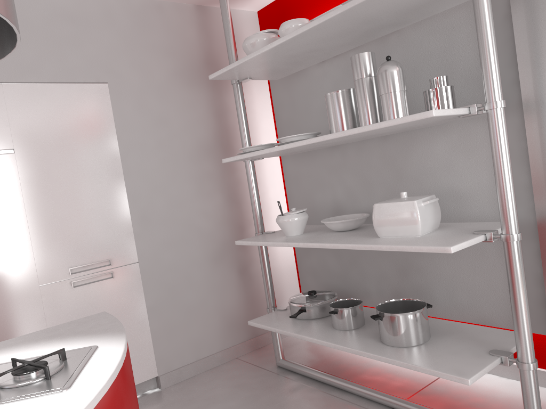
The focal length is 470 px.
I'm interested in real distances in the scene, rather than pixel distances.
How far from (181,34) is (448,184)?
6.99ft

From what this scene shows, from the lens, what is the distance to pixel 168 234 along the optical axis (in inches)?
127

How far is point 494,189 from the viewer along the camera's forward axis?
218 cm

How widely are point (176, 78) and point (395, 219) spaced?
77.4 inches

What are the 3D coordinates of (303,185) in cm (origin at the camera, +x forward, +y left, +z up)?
(322, -20, 13)

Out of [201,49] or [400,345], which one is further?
[201,49]

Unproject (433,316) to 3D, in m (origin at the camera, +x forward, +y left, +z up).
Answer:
(2.55, -0.87, -0.60)

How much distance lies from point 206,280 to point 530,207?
214 cm

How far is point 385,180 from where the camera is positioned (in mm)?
2665

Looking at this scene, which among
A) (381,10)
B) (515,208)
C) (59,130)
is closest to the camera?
(515,208)

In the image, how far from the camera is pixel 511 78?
6.71 feet

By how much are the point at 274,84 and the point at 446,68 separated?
132 centimetres

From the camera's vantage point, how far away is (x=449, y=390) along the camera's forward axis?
2.54 metres

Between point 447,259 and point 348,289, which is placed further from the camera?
point 348,289

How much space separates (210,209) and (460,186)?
177 centimetres

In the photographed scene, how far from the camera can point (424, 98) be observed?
2030 mm

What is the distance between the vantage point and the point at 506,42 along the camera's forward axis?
2.04 metres

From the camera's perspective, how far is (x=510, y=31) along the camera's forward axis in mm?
2020

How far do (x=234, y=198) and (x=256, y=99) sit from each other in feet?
2.70

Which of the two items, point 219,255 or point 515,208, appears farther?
point 219,255

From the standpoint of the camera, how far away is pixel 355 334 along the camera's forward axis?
7.98 ft

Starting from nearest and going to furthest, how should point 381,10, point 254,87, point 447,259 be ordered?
point 381,10 < point 447,259 < point 254,87

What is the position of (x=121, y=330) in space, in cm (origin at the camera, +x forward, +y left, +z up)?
(146, 47, -39)
